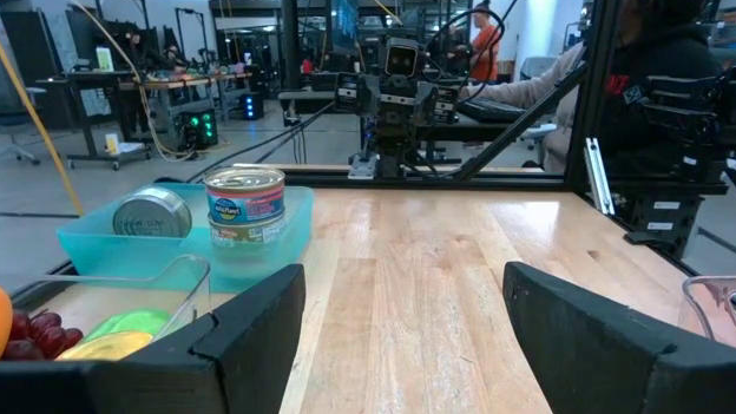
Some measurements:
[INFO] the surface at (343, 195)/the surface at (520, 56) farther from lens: the surface at (520, 56)
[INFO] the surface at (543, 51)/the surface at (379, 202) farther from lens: the surface at (543, 51)
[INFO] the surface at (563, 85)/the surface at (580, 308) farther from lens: the surface at (563, 85)
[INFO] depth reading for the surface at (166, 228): 47.0 cm
